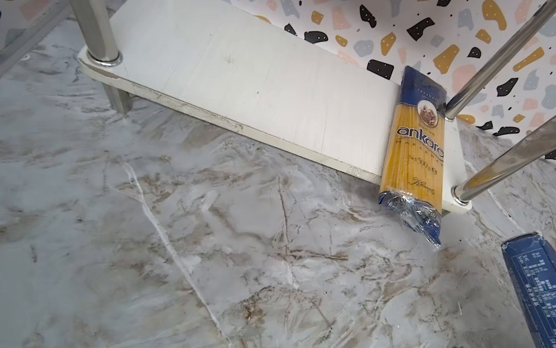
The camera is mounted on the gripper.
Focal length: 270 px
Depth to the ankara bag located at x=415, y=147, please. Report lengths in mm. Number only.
343

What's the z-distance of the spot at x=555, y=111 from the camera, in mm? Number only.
553

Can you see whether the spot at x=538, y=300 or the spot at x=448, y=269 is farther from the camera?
spot at x=448, y=269

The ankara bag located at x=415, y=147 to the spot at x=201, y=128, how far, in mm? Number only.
285

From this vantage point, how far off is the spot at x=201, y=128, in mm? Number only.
394

